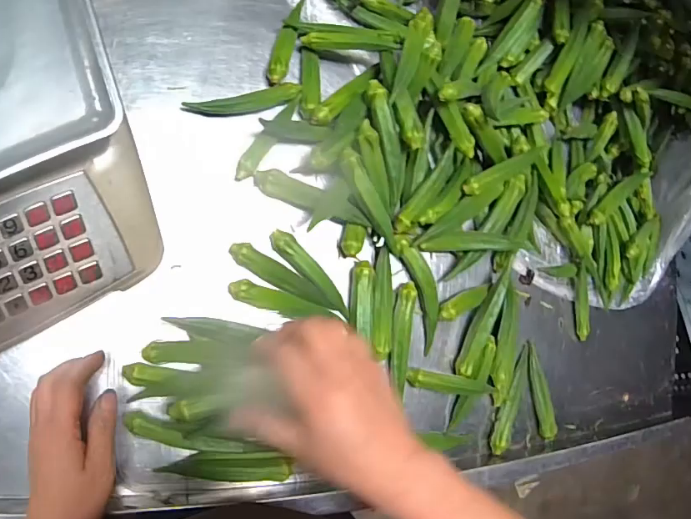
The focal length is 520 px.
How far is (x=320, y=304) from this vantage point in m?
0.439

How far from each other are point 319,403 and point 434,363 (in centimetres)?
21.3

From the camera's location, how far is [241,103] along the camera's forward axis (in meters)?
0.420

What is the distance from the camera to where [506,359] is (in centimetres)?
50.2

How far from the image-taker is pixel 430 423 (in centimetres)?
48.9

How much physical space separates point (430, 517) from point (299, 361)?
0.131 metres

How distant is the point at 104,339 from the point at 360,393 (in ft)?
0.869

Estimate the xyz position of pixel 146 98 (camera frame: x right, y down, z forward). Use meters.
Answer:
(-0.170, -0.147, 0.413)

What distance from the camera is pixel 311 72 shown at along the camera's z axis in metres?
0.453

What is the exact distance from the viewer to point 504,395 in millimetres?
507

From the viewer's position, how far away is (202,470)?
0.379 meters

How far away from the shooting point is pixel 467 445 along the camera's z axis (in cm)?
50.0

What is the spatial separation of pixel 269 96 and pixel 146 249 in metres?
0.170

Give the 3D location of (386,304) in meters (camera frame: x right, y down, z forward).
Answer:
(0.036, 0.040, 0.461)

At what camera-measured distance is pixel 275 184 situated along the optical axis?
42.7 centimetres

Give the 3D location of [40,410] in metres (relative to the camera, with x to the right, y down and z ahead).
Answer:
(-0.206, 0.096, 0.291)
